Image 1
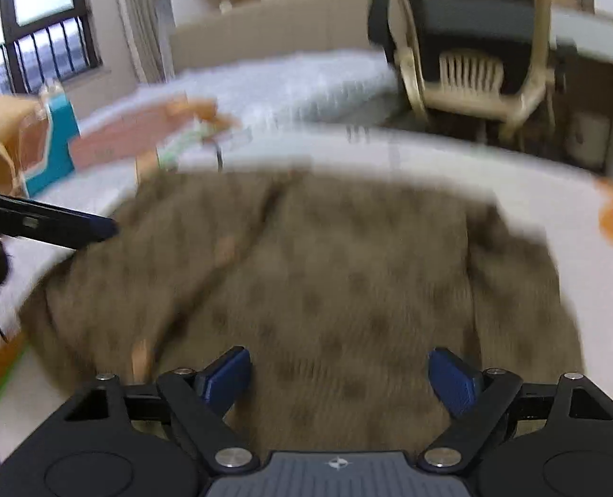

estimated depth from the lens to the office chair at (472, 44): 32.6 inches
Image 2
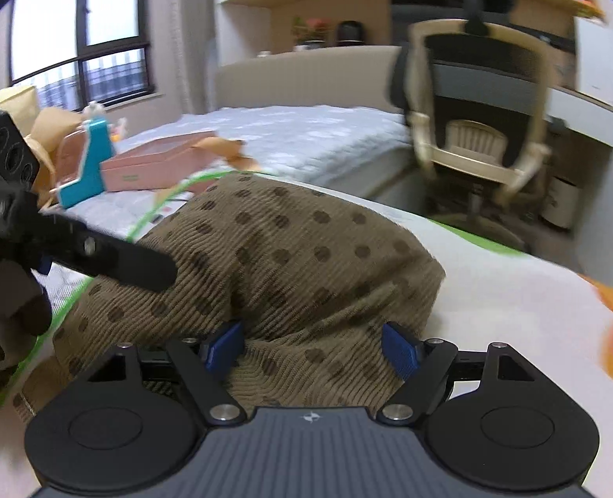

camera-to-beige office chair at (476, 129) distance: 30.4 inches
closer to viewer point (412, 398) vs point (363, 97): point (412, 398)
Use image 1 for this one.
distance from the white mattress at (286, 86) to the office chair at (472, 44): 21.9 inches
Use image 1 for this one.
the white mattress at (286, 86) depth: 32.7 inches
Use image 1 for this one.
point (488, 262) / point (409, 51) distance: 40.4 inches
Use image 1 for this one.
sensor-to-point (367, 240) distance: 7.6 inches
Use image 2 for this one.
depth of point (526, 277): 7.5 inches
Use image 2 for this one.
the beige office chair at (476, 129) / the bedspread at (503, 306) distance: 33.0 inches
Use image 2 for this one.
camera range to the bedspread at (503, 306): 6.9 inches
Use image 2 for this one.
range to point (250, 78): 61.7 inches
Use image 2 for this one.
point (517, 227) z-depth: 47.6 inches
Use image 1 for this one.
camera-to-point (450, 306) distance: 6.0 inches
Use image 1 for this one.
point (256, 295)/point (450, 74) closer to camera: point (256, 295)
